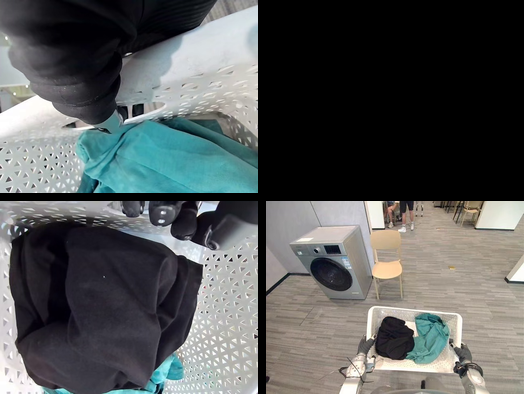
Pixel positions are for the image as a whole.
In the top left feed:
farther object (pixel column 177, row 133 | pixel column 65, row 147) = pixel column 65, row 147
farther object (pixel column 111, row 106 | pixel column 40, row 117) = pixel column 40, row 117
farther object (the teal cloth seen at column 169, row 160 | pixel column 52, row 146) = pixel column 52, row 146
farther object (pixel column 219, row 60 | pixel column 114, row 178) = pixel column 114, row 178
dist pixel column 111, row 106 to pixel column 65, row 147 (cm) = 18.6
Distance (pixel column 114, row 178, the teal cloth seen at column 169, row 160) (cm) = 8.3
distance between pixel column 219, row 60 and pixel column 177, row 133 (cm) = 11.0
